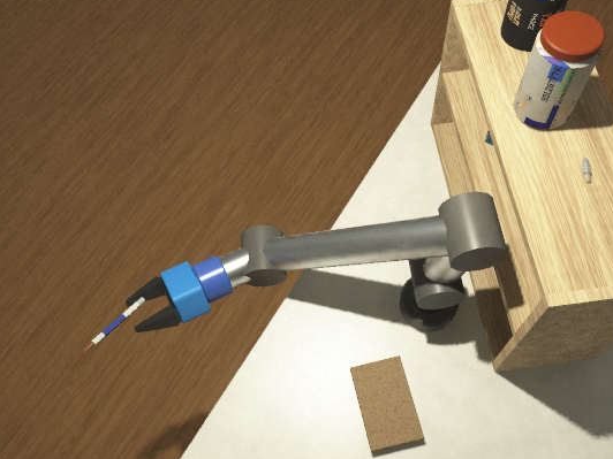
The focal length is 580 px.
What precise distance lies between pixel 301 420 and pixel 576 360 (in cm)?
45.2

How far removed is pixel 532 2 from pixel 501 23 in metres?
0.102

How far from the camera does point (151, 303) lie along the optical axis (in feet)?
6.528

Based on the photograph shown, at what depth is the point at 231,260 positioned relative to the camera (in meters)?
0.948

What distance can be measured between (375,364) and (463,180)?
0.391 m

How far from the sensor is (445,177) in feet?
3.646

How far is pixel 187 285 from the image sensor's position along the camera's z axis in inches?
36.01

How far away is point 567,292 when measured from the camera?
67.4 cm

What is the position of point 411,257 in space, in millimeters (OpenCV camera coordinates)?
(145, 38, 802)

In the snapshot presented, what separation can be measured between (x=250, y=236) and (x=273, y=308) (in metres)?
1.009

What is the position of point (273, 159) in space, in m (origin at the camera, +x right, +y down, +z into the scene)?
(-0.125, -0.266, 2.219)

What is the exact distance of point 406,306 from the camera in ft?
3.178

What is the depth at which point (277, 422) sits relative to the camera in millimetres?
934

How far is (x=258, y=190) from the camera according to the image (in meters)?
2.161

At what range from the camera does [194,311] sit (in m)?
0.922

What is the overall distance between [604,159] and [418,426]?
46.9cm

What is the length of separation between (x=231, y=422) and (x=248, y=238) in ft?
0.979

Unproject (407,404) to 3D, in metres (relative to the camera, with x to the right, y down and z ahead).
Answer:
(0.157, 0.273, 0.910)
